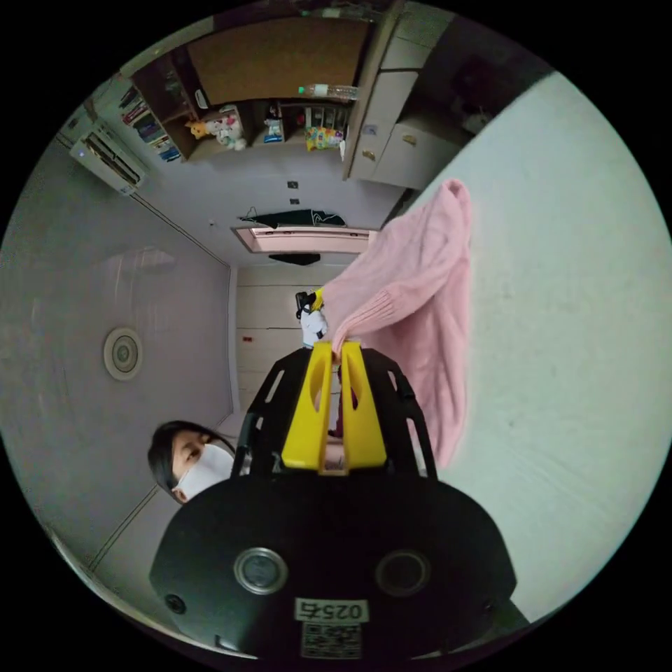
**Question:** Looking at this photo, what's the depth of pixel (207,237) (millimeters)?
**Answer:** 2363

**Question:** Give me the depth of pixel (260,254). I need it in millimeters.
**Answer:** 3210

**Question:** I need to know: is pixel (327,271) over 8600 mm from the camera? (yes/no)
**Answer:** no

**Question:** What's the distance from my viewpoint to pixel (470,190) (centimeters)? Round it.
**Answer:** 18

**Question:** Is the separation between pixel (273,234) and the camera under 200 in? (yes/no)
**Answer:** yes

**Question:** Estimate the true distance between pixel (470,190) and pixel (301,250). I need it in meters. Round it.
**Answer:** 3.35

